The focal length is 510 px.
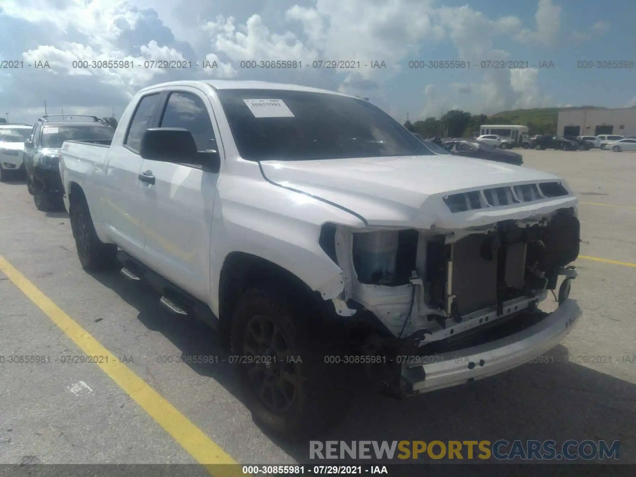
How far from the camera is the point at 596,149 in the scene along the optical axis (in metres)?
50.2

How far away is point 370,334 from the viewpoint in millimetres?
2414

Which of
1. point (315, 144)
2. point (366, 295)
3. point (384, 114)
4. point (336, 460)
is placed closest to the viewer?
point (366, 295)

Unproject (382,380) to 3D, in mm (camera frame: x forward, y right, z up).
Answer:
(2342, 294, -650)

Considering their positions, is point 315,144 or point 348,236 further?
point 315,144

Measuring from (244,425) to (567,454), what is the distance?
72.7 inches

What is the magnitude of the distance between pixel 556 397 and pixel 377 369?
67.7 inches

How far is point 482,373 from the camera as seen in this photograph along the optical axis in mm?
2463

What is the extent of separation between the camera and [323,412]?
2609mm

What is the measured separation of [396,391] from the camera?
7.63 ft

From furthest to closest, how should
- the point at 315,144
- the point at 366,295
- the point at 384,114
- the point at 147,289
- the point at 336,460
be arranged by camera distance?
1. the point at 147,289
2. the point at 384,114
3. the point at 315,144
4. the point at 336,460
5. the point at 366,295

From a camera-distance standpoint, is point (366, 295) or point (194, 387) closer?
point (366, 295)

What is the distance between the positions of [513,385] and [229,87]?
9.39 ft

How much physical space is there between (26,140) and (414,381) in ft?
41.6

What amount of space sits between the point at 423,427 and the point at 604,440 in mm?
1016

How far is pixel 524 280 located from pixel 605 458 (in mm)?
1049

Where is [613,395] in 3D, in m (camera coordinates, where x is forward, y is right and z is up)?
(3.38, 1.95, -1.04)

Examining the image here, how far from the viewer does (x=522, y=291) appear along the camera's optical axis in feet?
9.75

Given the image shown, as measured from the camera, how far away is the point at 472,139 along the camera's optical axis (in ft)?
125

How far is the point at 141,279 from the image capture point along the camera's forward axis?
4.35 metres

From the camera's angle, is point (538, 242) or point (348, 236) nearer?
point (348, 236)

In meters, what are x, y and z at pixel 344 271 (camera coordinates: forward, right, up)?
(2.35, 0.12, -0.15)

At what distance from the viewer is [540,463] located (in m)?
2.78
